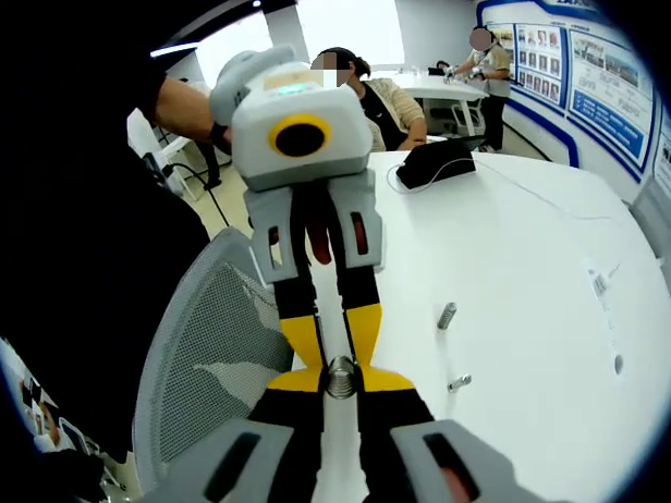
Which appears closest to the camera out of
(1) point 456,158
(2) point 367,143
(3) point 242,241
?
(2) point 367,143

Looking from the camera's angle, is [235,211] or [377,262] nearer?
[377,262]

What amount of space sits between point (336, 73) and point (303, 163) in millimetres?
52

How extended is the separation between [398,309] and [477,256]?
6.96 inches

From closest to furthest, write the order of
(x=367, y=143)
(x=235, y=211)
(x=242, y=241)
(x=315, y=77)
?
(x=315, y=77), (x=367, y=143), (x=242, y=241), (x=235, y=211)

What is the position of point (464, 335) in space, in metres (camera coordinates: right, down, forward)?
(0.178, 0.116, 0.266)

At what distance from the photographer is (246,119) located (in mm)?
82

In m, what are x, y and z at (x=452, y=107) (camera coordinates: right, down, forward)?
(1.074, -1.363, 1.624)

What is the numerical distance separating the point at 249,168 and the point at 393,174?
0.511 meters

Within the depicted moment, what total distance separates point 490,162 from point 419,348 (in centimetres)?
59.2

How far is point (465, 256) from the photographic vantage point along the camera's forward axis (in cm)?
35.2

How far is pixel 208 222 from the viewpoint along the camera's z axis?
210.8 cm

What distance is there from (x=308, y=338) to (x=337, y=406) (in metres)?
0.190

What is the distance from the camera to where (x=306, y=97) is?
3.08 inches

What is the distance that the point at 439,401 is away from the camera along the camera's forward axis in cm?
21.8

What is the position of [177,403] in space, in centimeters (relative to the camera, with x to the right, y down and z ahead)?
(-19.8, 18.3, 18.4)

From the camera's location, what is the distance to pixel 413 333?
28.8 centimetres

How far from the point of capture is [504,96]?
4.348 ft

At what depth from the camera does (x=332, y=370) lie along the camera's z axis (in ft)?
0.374

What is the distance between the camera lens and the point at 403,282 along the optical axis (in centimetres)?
34.6

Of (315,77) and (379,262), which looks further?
(379,262)

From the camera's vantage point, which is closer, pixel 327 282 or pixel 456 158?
pixel 327 282

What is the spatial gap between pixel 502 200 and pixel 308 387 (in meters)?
0.553
